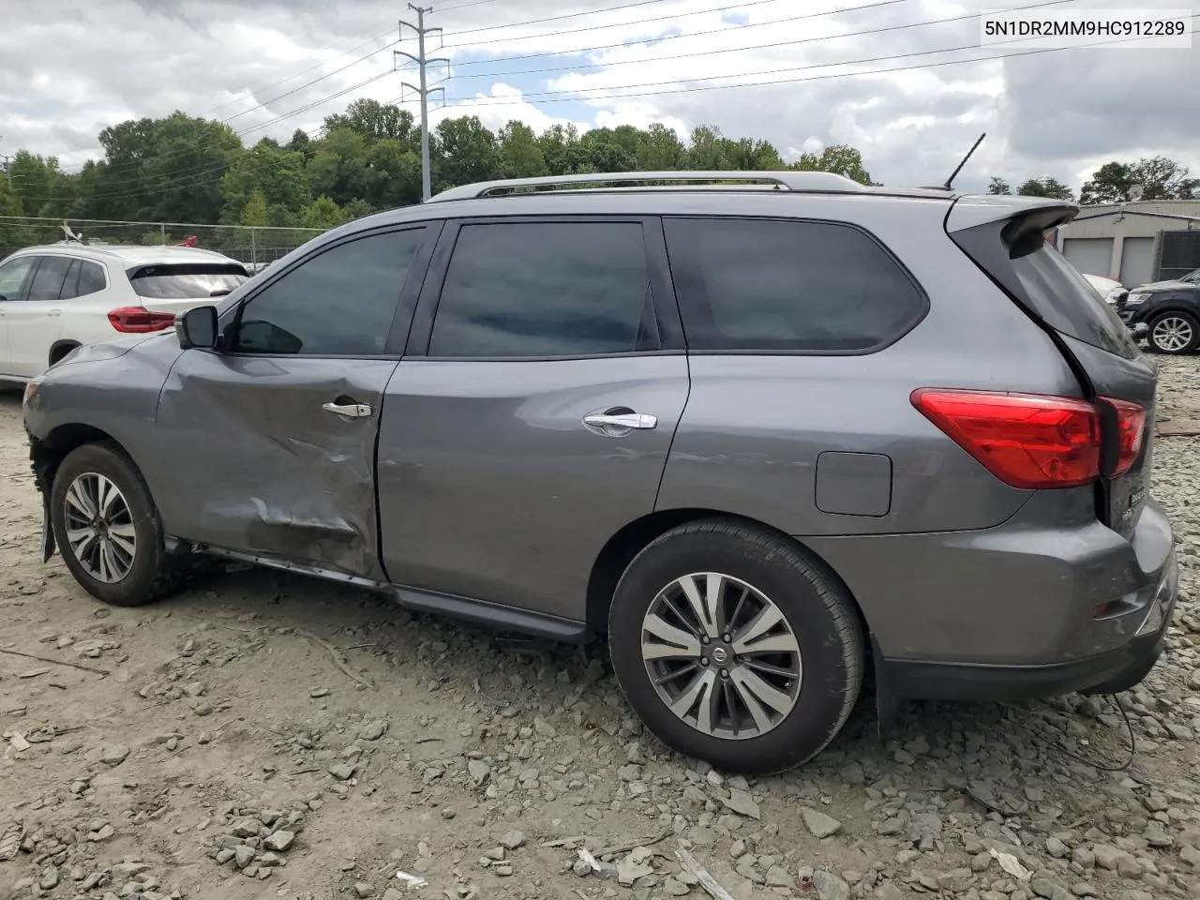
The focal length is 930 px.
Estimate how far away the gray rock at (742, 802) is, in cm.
268.2
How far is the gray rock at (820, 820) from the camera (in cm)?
259.8
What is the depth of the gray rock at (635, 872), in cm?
243.0
